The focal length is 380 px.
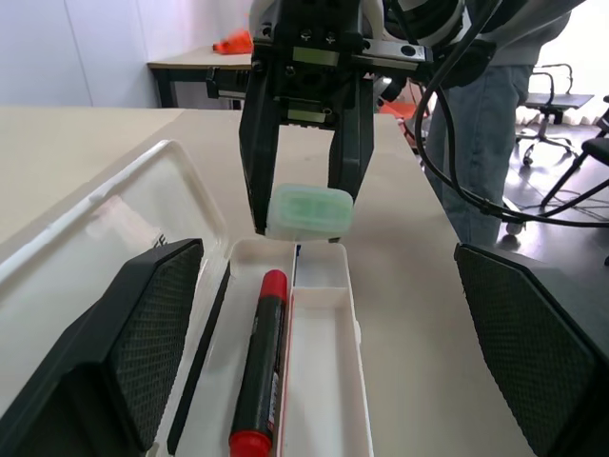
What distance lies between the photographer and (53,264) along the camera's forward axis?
5.65 inches

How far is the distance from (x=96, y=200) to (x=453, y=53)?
207mm

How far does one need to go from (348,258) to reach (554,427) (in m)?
0.22

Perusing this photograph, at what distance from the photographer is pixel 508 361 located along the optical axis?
0.251 feet

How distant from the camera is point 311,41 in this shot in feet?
0.51

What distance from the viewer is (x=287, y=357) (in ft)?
0.67

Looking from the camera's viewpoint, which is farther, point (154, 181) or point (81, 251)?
point (154, 181)

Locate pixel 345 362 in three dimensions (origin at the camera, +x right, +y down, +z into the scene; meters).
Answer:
(0.022, 0.070, 0.199)

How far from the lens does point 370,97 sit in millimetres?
171

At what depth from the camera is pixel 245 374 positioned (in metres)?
0.19

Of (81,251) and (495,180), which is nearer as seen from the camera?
(81,251)

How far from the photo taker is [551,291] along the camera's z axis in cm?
6.7

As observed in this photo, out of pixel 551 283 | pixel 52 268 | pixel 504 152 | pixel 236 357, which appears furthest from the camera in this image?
pixel 504 152

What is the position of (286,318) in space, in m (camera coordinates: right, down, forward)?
(-0.011, 0.054, 0.229)

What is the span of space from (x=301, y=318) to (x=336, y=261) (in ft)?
0.20

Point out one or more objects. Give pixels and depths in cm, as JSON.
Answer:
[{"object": "red marker", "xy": [258, 371], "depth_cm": 18.5}]

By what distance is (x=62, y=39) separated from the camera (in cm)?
86.6

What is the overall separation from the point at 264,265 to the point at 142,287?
213 millimetres
